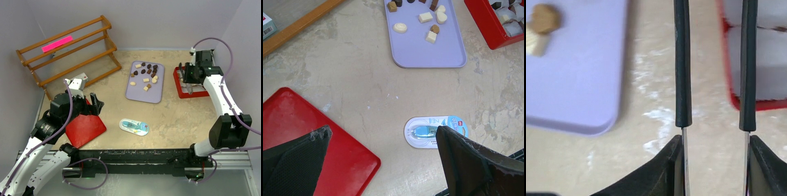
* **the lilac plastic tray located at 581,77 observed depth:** 338 mm
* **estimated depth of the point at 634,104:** 332 mm
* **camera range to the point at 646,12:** 308 mm
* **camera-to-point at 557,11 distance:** 328 mm
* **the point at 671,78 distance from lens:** 315 mm
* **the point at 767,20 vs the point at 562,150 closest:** the point at 767,20
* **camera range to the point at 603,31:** 320 mm
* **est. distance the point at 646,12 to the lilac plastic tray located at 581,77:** 98 mm
